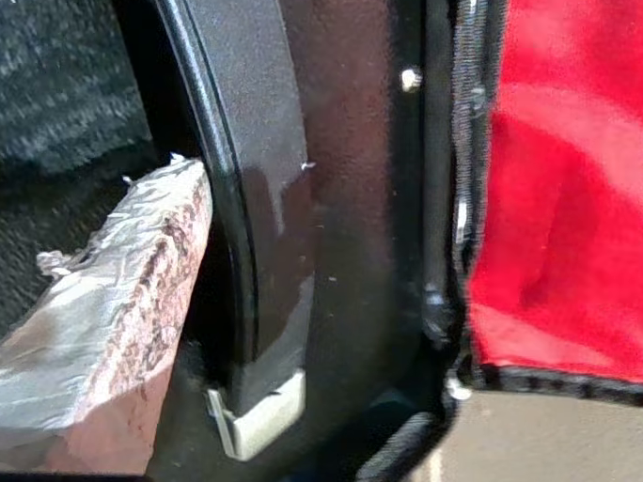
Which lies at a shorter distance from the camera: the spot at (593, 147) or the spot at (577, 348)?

the spot at (593, 147)

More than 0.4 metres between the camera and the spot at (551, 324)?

no

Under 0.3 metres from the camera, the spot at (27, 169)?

yes

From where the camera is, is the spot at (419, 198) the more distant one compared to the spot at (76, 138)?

yes

